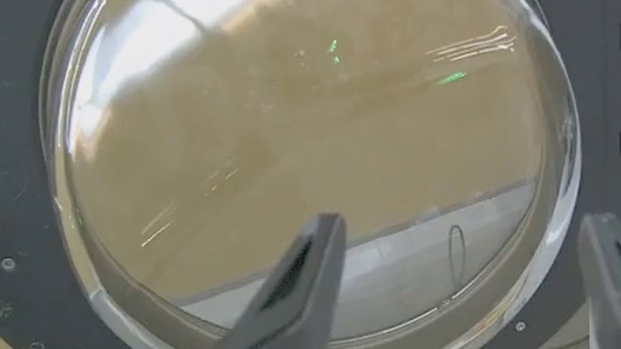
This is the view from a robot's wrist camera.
Operator: Which has the larger depth value, pixel (33, 343) or pixel (109, 134)? Tell me briefly.
Robot: Looks like pixel (33, 343).
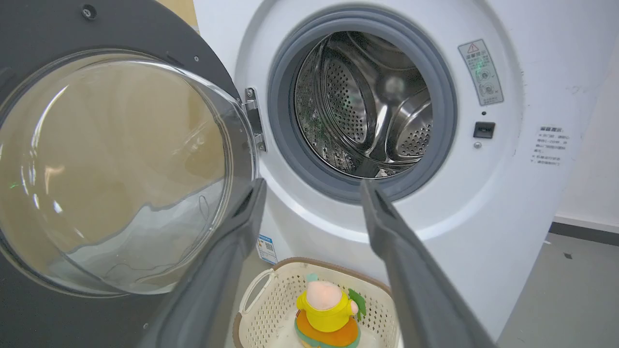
Operator: Which has the larger depth value, pixel (310, 181) or pixel (434, 95)? Tell me briefly.
Robot: Looks like pixel (310, 181).
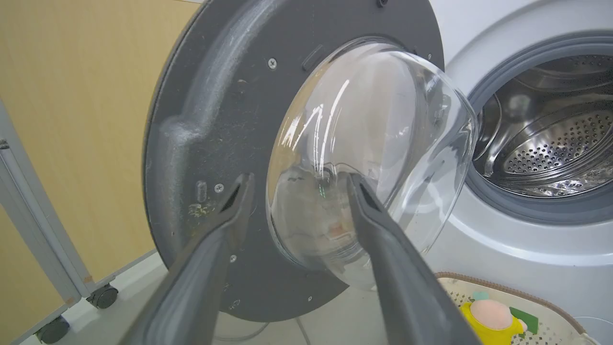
Operator: Which has the larger depth value, pixel (326, 21) or pixel (131, 135)? Tell me briefly.
Robot: Looks like pixel (131, 135).
